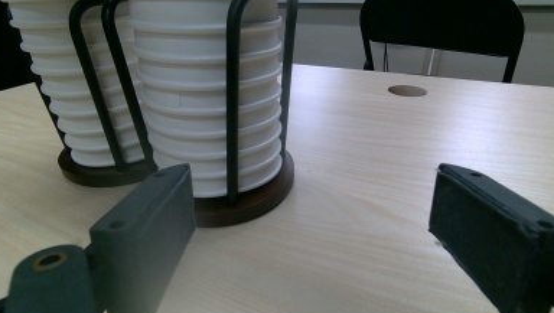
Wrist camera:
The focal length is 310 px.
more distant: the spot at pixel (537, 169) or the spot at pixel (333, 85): The spot at pixel (333, 85)
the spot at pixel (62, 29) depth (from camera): 19.3 cm
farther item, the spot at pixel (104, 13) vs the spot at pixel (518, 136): The spot at pixel (518, 136)
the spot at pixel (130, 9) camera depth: 16.3 cm
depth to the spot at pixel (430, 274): 15.7 cm
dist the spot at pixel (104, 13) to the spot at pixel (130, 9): 2.3 cm
